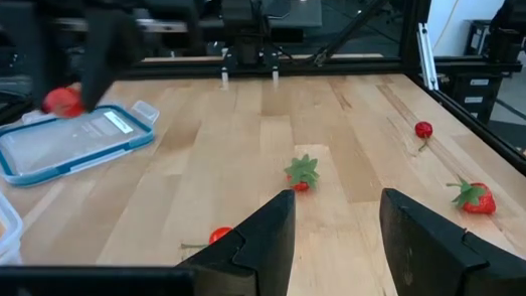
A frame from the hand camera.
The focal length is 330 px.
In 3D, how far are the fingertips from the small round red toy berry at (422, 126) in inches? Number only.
16.2

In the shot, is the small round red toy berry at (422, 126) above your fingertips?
yes

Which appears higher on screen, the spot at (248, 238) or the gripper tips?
the gripper tips

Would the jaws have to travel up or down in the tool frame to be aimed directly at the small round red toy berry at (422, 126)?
down

